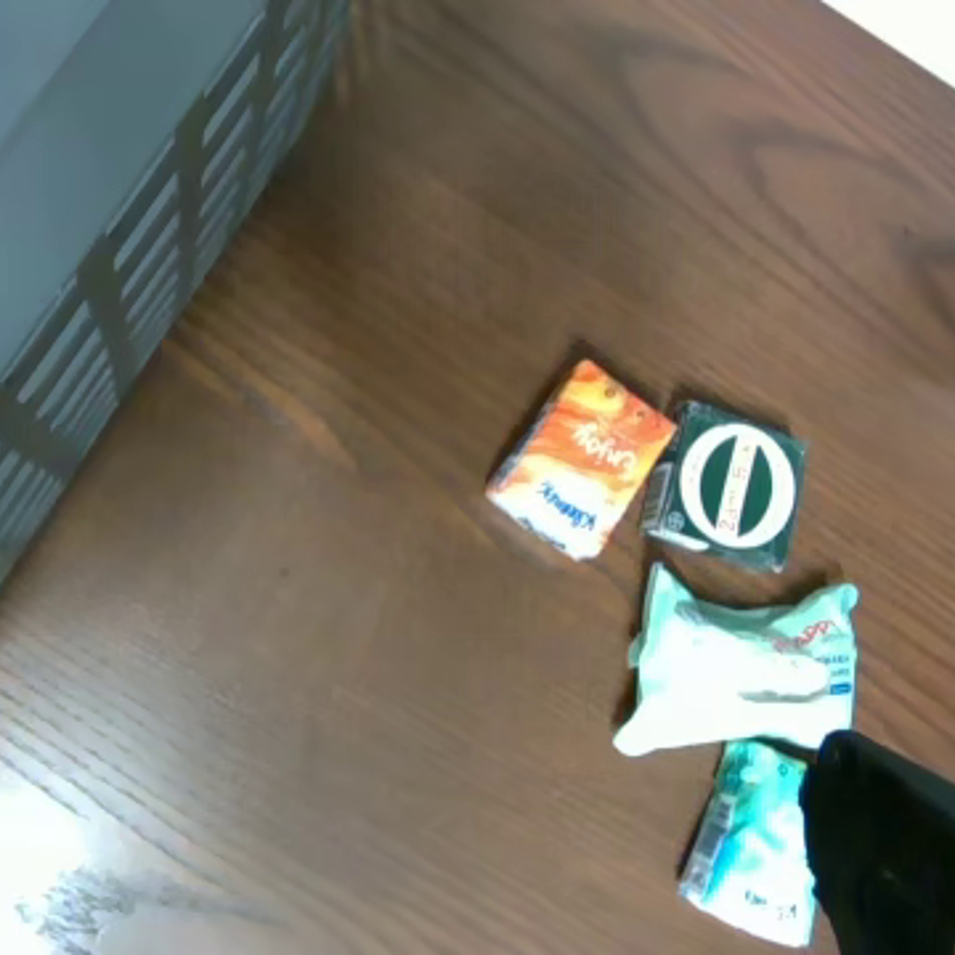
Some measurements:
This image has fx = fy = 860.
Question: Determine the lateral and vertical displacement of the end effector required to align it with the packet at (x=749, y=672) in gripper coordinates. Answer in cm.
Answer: 15.7 centimeters right, 16.3 centimeters down

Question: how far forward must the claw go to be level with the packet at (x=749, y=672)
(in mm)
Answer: ~223 millimeters

